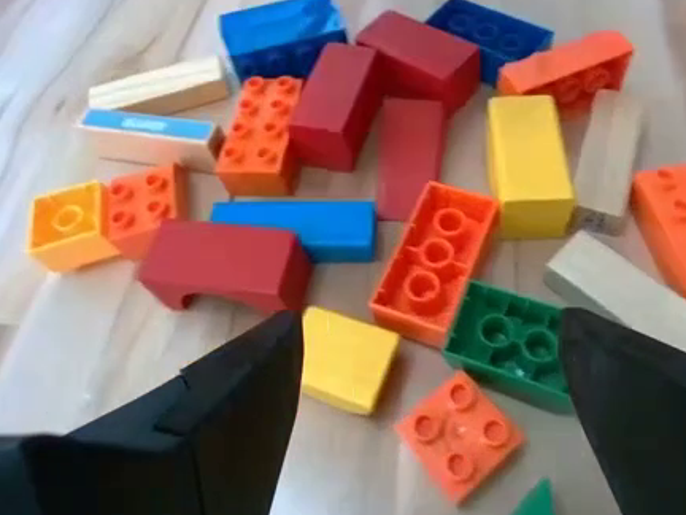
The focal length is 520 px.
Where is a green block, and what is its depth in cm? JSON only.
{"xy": [502, 336], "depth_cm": 19.5}
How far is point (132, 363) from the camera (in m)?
0.217
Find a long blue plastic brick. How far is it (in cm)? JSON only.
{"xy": [277, 34], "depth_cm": 27.5}
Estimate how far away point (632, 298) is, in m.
0.198
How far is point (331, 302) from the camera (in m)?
0.224
